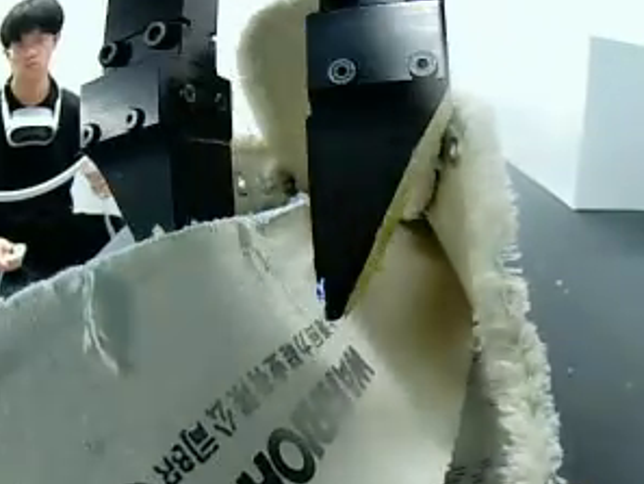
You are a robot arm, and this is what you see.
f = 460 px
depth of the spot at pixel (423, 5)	72 millimetres
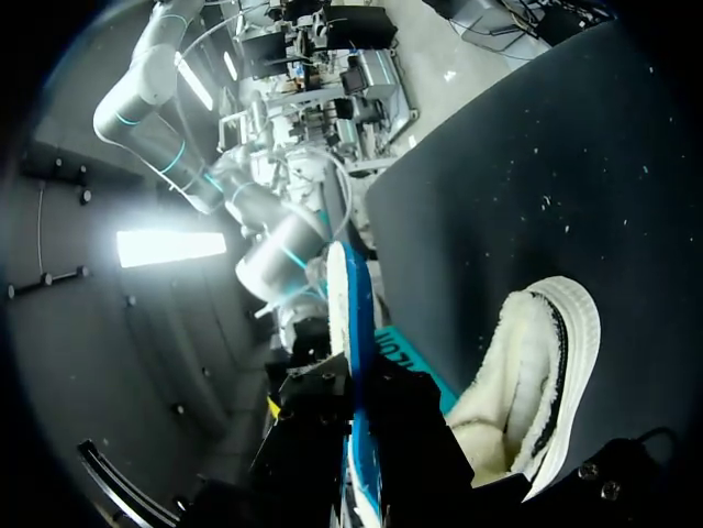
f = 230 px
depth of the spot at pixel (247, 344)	4790 millimetres
